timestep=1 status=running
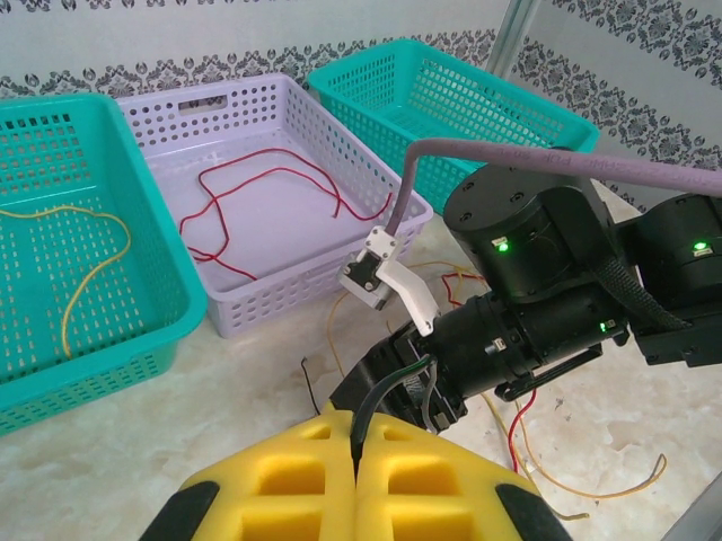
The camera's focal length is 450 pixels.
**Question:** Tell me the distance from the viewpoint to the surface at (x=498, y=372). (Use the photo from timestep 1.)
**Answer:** about 26.1 centimeters

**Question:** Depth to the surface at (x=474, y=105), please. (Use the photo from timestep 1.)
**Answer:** about 71.0 centimeters

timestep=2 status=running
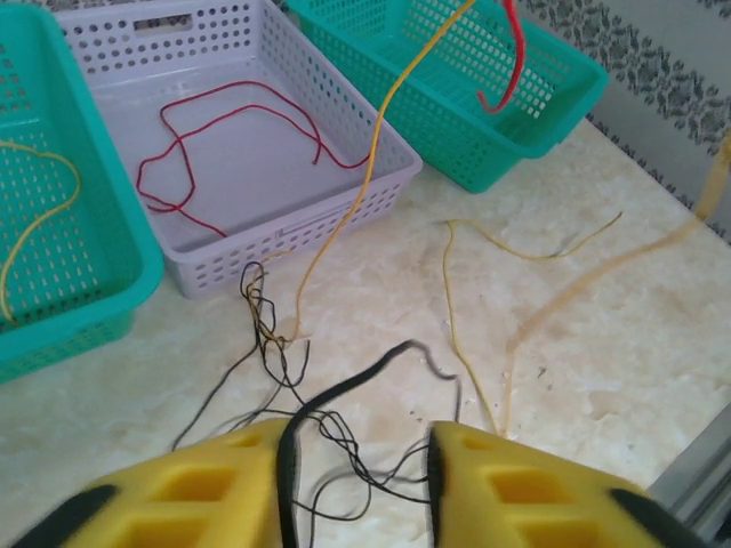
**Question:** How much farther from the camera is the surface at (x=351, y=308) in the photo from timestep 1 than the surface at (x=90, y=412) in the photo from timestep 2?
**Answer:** 14.5 centimeters

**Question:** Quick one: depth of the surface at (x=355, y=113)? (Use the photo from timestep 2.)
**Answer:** about 48.4 centimeters

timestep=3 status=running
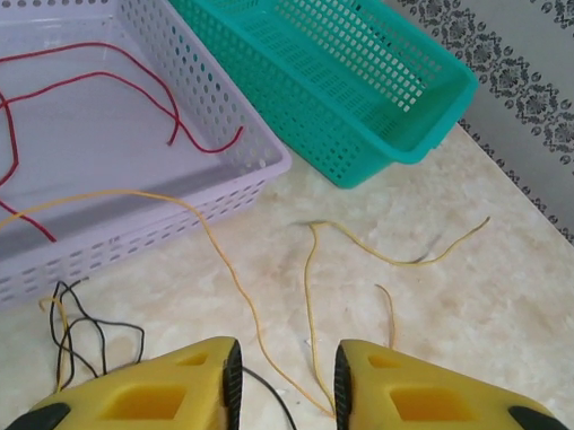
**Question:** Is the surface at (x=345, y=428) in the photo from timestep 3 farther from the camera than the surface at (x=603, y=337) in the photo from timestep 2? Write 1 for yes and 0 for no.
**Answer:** 0

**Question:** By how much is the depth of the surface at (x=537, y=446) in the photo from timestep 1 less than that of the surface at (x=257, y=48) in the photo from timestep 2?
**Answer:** 18.3 centimeters

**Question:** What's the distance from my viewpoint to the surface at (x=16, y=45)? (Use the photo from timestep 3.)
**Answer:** about 44.5 centimeters

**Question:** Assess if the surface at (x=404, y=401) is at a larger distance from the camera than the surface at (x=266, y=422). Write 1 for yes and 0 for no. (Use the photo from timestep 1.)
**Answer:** 0

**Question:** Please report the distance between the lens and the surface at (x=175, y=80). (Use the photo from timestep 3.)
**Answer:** about 47.5 centimeters

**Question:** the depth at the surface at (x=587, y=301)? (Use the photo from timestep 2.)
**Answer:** about 49.3 centimeters

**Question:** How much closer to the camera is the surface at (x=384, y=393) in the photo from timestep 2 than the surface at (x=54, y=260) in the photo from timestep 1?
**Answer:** 6.6 centimeters

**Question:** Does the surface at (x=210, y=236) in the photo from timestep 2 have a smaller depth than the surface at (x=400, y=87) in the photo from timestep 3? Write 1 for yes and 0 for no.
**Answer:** 1

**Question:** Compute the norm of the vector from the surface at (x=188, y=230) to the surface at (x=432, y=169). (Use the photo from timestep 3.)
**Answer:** about 35.6 centimeters

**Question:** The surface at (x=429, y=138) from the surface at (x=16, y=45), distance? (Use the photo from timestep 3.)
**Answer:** about 43.2 centimeters

